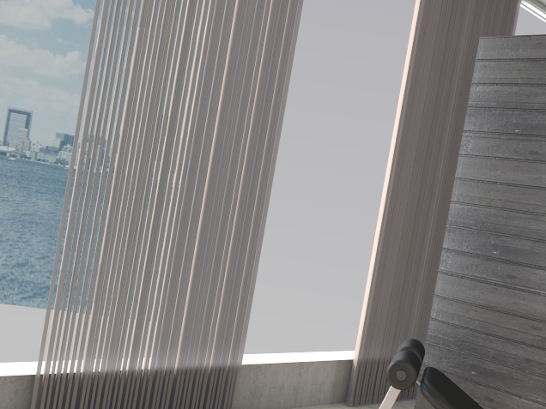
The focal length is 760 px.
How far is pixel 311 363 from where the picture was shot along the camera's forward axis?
4227mm

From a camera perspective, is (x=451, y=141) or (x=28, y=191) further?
(x=28, y=191)

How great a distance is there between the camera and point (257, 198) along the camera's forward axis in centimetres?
370

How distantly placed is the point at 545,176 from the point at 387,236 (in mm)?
1054

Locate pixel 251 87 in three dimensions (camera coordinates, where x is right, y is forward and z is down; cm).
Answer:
(-10, 356, -55)

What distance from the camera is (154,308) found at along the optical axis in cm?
334

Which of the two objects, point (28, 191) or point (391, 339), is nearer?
point (391, 339)

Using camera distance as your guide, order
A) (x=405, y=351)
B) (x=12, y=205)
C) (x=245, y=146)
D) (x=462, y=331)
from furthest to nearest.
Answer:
(x=12, y=205)
(x=462, y=331)
(x=245, y=146)
(x=405, y=351)

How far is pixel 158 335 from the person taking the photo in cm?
335

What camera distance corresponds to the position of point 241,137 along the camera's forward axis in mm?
3555

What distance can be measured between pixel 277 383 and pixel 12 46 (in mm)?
29780

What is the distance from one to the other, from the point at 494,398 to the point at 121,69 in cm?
236

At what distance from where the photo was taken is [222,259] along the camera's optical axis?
361 cm

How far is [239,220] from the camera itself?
3.61 metres

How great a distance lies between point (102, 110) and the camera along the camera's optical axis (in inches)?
119

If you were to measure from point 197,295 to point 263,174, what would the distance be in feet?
2.18

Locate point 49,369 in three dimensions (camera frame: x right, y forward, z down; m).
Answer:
(-0.88, 2.99, 0.65)

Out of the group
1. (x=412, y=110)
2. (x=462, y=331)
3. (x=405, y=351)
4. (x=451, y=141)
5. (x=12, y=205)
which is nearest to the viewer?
(x=405, y=351)

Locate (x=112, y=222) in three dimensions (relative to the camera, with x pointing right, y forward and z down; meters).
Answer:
(-0.66, 3.11, 0.07)

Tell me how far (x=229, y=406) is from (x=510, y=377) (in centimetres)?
138

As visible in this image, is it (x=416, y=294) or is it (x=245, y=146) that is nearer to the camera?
(x=245, y=146)

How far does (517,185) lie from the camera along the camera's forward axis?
378cm

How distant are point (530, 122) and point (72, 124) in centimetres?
2964
